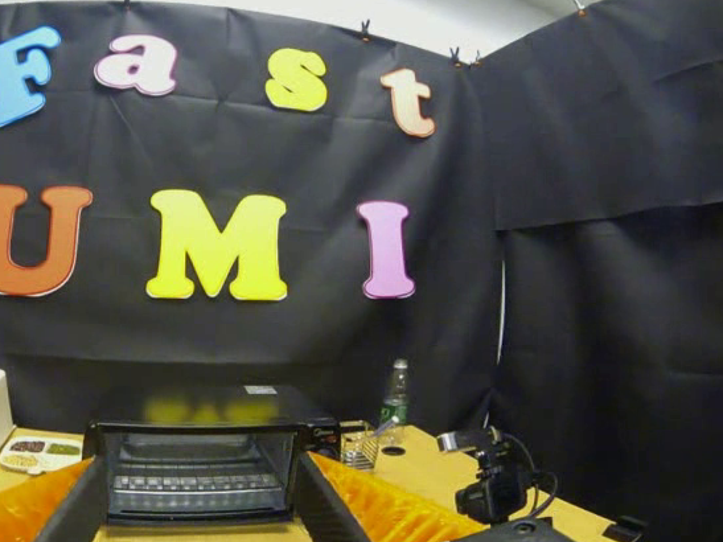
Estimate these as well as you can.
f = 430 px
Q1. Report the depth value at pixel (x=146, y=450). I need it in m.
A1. 0.545 metres

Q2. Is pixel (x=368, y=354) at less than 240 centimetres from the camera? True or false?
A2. true

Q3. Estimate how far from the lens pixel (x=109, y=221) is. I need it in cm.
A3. 77.0 centimetres

